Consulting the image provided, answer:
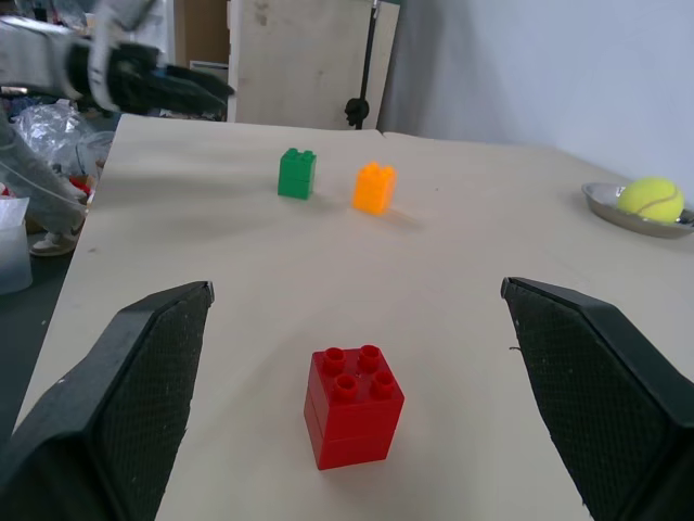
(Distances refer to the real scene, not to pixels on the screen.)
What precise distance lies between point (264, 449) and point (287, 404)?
0.027m

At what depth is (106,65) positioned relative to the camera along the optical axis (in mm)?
343

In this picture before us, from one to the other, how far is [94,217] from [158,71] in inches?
5.22

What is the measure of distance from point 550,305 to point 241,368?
0.176 meters

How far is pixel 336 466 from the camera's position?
18.3 cm

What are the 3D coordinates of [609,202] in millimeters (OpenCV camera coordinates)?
(367, -78, 582)

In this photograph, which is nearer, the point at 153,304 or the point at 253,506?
the point at 153,304

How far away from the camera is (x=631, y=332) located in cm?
7.0

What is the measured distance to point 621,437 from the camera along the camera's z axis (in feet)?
0.210

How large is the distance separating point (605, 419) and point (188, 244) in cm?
31.0

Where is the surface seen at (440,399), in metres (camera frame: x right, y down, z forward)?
(0.052, 0.074, 0.224)

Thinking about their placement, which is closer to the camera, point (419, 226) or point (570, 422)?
point (570, 422)

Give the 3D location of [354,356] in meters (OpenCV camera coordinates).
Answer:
(0.005, 0.042, 0.185)

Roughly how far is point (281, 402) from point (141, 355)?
0.154m

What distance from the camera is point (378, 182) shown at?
1.365ft

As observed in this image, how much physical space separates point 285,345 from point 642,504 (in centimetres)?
20.0

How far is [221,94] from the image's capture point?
37.8 cm

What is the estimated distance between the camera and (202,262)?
1.021ft

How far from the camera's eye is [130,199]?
38.0cm

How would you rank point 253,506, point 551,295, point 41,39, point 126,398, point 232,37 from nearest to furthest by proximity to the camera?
point 126,398, point 551,295, point 253,506, point 41,39, point 232,37

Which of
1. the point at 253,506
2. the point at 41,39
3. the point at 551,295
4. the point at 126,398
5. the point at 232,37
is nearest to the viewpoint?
the point at 126,398

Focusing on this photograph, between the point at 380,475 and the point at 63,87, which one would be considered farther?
the point at 63,87

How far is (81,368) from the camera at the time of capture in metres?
0.063
